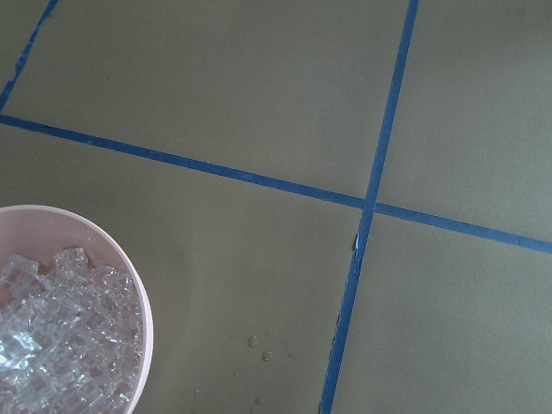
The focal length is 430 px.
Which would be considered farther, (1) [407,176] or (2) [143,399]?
(1) [407,176]

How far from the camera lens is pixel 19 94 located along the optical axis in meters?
0.46

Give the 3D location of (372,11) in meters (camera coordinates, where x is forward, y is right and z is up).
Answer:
(0.479, 0.106, 0.215)

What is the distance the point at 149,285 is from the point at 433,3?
0.42 metres

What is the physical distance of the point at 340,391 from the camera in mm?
363

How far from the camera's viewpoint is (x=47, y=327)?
0.33 m

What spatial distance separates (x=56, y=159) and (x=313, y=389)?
335 millimetres

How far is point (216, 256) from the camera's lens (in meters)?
0.40

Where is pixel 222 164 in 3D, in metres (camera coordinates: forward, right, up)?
(0.430, -0.053, 0.042)

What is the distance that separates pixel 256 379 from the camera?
1.208 feet

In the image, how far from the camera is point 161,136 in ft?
1.45

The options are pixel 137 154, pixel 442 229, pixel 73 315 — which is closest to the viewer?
pixel 73 315

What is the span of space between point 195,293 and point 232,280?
0.04m

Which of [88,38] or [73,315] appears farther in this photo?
[88,38]

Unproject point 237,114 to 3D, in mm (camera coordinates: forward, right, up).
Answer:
(446, -40, 95)

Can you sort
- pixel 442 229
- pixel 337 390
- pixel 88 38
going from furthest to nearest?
pixel 88 38, pixel 442 229, pixel 337 390

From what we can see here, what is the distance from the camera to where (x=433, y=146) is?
428 mm

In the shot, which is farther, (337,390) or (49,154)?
(49,154)

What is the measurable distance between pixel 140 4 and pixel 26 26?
0.437 feet

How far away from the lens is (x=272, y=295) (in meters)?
0.39

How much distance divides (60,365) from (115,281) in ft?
0.24

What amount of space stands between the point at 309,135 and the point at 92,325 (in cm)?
26.3

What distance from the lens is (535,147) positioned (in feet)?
1.39
